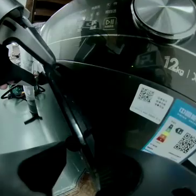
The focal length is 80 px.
From the viewpoint of this photo, the glossy washing machine located at (x=135, y=56) is 0.08 meters away.
From the viewpoint of this photo, the spot at pixel (x=19, y=68) is 0.10 meters away.
From the viewpoint of this photo, the spot at pixel (x=15, y=74) is 0.09 meters away.
From the viewpoint of this photo, the spot at pixel (x=34, y=50) is 0.09 meters away.
From the viewpoint of this photo, the spot at pixel (x=126, y=75) is 0.09 meters away.
From the viewpoint of this photo, the spot at pixel (x=28, y=113) is 0.82 meters away.
When the spot at pixel (x=140, y=111) and the spot at pixel (x=21, y=116) are compared by distance to the camera, the closer is the spot at pixel (x=140, y=111).
